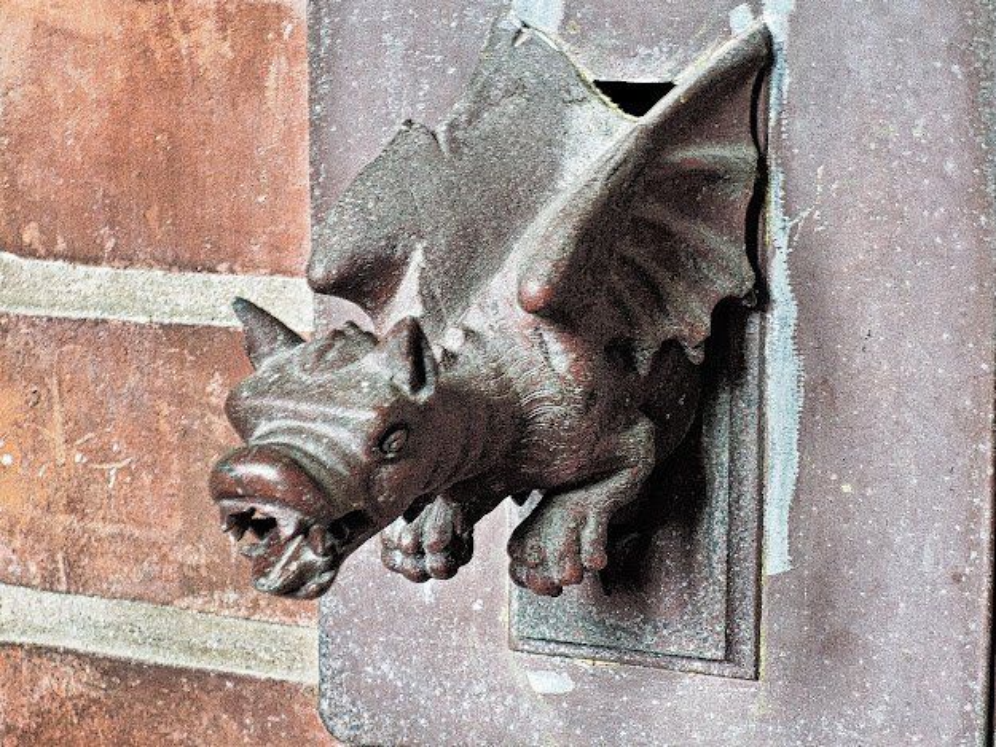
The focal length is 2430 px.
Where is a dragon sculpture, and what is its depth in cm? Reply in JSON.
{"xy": [502, 322], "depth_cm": 51.1}
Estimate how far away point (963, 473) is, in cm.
52.9
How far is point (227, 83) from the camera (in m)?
0.627
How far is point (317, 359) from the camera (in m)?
0.478
